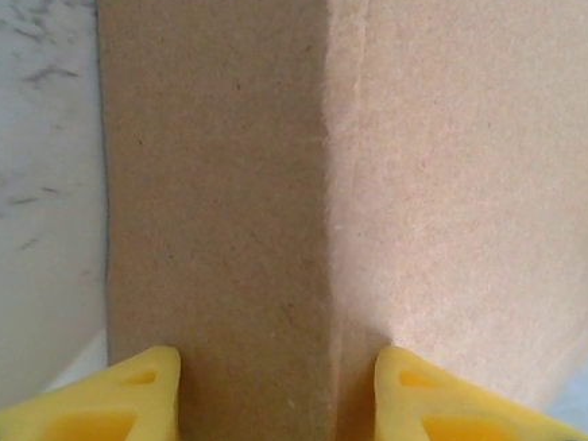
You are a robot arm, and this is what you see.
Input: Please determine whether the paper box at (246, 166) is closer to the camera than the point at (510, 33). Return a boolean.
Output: True
